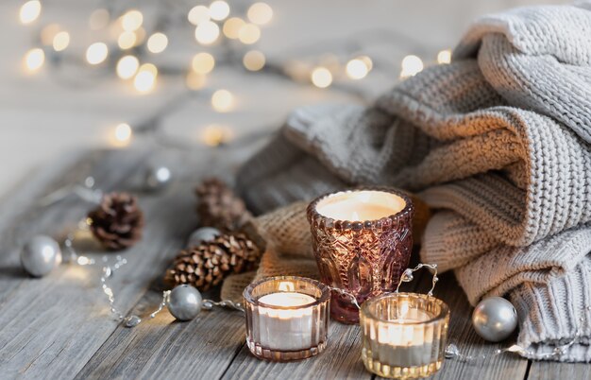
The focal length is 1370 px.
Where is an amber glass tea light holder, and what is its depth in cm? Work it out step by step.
Position in the image: (361, 244)
Edges: (345, 322), (373, 188)
Span in the image = √((373 - 345)² + (322 - 188)²) = 137 px
True span ≈ 8.9 cm
Depth = focal length · true span / span in the image = 1370 · 8.9 / 137 = 89.0 cm
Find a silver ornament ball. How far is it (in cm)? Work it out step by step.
Position in the image: (495, 319)
Edges: (472, 319), (516, 319)
Span in the image = 516 - 472 = 44 px
True span ≈ 2.8 cm
Depth = focal length · true span / span in the image = 1370 · 2.8 / 44 = 87.2 cm
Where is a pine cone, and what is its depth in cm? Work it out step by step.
Position in the image: (213, 261)
Edges: (165, 278), (257, 247)
Span in the image = √((257 - 165)² + (278 - 247)²) = 97 px
True span ≈ 6.8 cm
Depth = focal length · true span / span in the image = 1370 · 6.8 / 97 = 96.0 cm
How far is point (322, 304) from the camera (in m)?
0.851
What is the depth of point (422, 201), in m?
0.984
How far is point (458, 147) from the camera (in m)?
0.940
